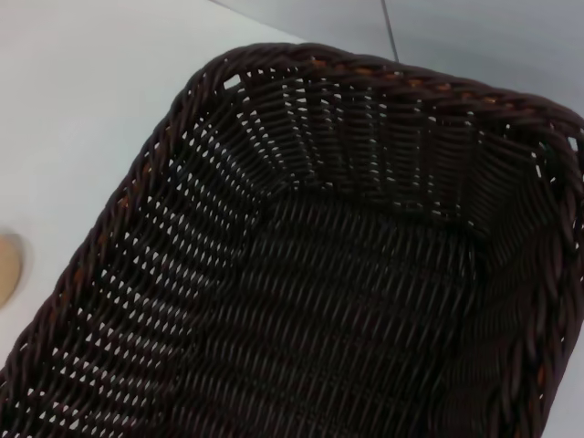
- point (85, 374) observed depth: 285 mm
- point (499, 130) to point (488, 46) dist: 62 mm
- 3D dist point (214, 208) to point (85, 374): 114 mm
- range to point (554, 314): 193 mm
